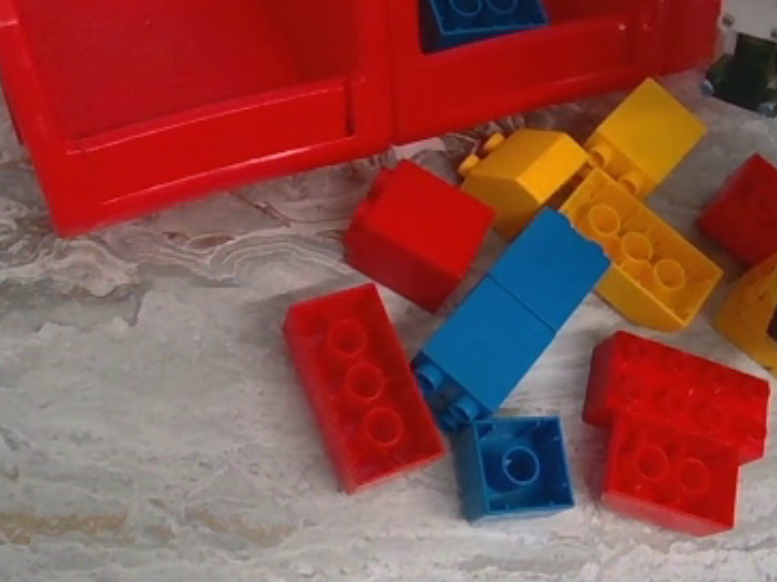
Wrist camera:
From the camera's angle, does the orange-yellow brick at pixel column 657, row 282 head right if it's pushed away from the blue lego at pixel column 509, row 460? Return JSON.
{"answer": "yes"}

If the photo were cut vertically halfway between the orange-yellow brick at pixel column 657, row 282 and the blue lego at pixel column 509, row 460, would the blue lego at pixel column 509, row 460 be on the right or left piece? Return JSON.
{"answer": "left"}

